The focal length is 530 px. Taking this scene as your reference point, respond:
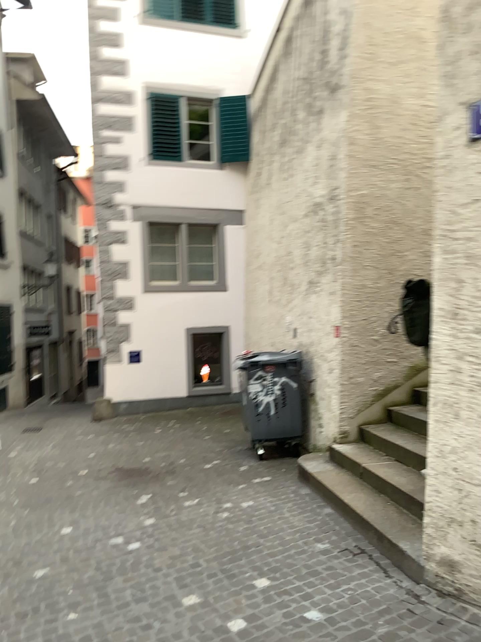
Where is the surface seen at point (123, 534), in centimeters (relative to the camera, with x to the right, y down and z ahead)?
(-100, 180, 447)

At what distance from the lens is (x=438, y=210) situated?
10.3ft

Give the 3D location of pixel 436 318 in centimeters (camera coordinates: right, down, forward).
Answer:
(115, 0, 314)

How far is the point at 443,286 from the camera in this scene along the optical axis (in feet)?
10.2

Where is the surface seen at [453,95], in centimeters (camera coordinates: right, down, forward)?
(124, -131, 311)

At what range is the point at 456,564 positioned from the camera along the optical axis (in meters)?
2.97

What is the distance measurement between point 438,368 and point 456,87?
1.64m

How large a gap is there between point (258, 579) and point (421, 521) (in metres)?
1.22

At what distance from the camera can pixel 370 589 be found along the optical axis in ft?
10.6

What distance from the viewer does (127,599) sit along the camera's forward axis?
3.42 m

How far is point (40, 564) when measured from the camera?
4047 millimetres

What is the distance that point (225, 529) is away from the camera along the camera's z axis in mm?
4363

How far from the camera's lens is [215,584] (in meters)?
3.48

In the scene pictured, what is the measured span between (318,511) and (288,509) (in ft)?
0.89

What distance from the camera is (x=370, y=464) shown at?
4.89m
